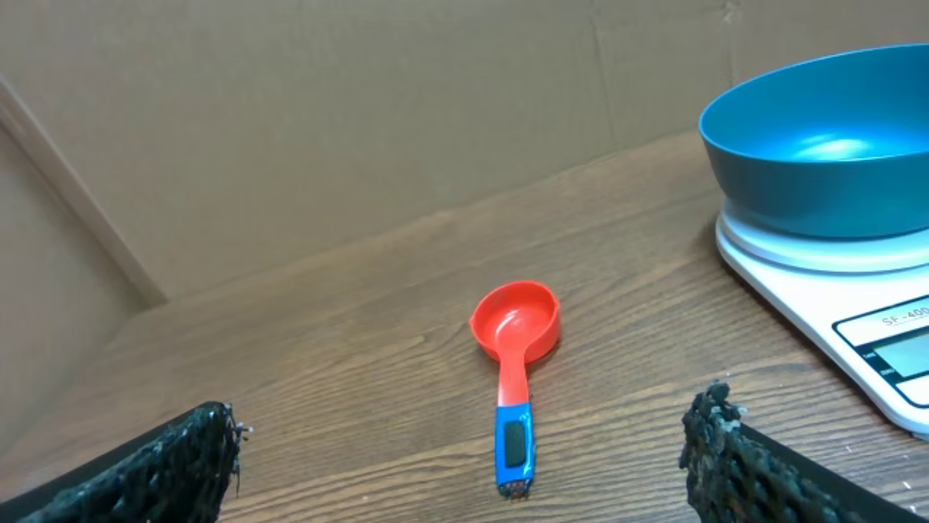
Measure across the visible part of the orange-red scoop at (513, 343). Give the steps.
True span: about 5.2 cm
Edge pixels: (488, 353), (559, 328)
Span in pixels = sqrt((559 - 488)^2 + (353 - 328)^2) = 75 px
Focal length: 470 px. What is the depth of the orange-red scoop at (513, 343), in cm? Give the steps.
Depth = focal length * true span / span in pixels = 470 * 5.2 / 75 = 32.6 cm
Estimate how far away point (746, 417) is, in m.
0.249
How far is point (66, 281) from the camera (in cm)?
58.5
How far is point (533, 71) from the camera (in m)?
0.542
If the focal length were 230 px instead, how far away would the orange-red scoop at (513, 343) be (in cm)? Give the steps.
Depth = focal length * true span / span in pixels = 230 * 5.2 / 75 = 15.9 cm
